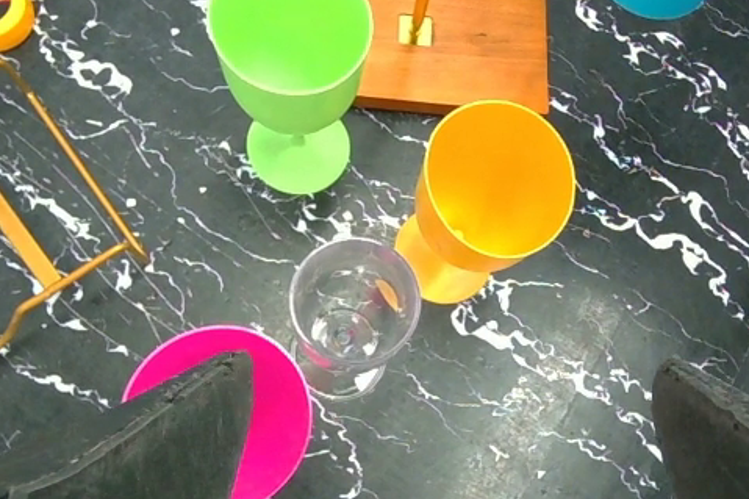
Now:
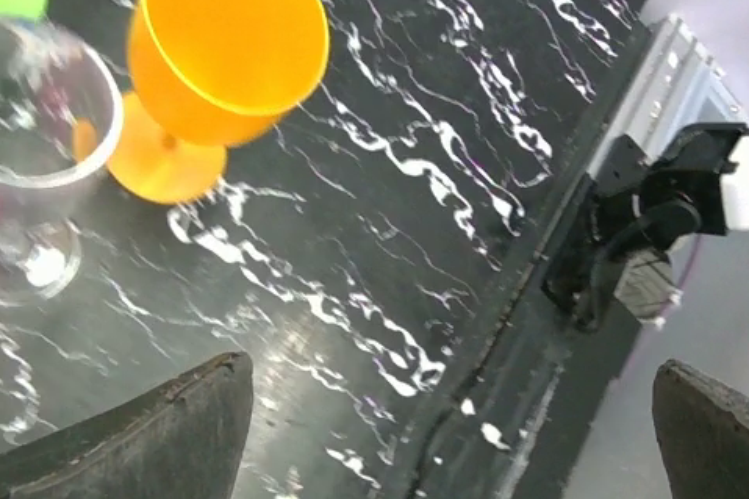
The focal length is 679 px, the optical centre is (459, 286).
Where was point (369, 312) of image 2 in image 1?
[629, 385]
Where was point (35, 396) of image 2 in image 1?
[360, 470]
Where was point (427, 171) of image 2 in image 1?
[678, 243]
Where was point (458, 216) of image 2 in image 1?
[713, 283]
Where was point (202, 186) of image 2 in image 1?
[475, 287]
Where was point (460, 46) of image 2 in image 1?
[703, 111]
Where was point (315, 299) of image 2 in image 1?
[577, 377]
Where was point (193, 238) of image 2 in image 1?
[470, 331]
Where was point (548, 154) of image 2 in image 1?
out of view
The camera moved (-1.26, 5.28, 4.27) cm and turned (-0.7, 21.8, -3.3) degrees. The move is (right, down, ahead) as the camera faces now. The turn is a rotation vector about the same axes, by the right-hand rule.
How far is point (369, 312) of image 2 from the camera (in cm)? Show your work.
Same point in image 1: (629, 385)
Lens distortion: small
Corrected for the turn = (629, 385) rotated by (0.7, -21.8, 3.3) degrees = (361, 377)
Parallax in y = 377 - 312 = 65 px
Pixels from centre = 377 - 286 = 91 px
Depth = (focal length · move down - pixels from centre · move ahead) / parallax = (679 · 5.28 - 91 · 4.27) / 65 = (3585.12 - 388.57) / 65 = 3196.55 / 65 = 49.2 cm
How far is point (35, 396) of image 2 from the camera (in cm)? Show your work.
Same point in image 1: (360, 470)
Lens distortion: small
Corrected for the turn = (360, 470) rotated by (0.7, -21.8, 3.3) degrees = (54, 472)
Parallax in y = 472 - 396 = 76 px
Pixels from centre = 472 - 286 = 186 px
Depth = (focal length · move down - pixels from centre · move ahead) / parallax = (679 · 5.28 - 186 · 4.27) / 76 = (3585.12 - 794.22) / 76 = 2790.9 / 76 = 36.7 cm
